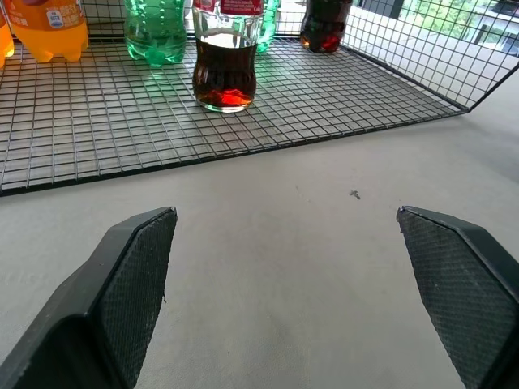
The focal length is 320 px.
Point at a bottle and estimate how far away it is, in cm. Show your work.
Location: (156, 36)
Edge pixels: (125, 33), (186, 33)
Apparent span = 186 − 125 = 61 px
Physical span ≈ 6.0 cm
Distance from the camera = focal length × physical span / apparent span = 320 × 6.0 / 61 = 31.5 cm
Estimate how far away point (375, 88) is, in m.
0.361
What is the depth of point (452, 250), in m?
0.075
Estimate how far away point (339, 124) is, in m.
0.285
